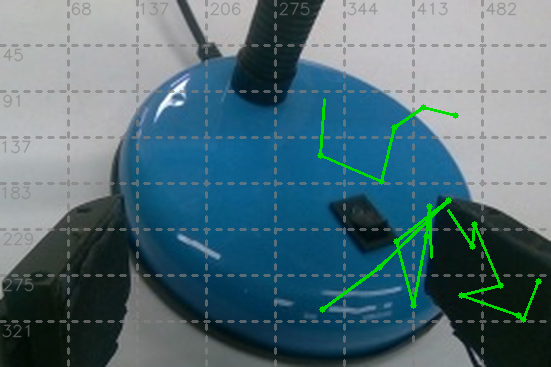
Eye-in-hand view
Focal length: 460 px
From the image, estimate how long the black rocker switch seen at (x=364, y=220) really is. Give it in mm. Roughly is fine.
20 mm.
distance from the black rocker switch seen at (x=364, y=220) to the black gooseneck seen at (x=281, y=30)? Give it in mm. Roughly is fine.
73 mm.
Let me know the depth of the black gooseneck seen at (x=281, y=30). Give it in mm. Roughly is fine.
163 mm.
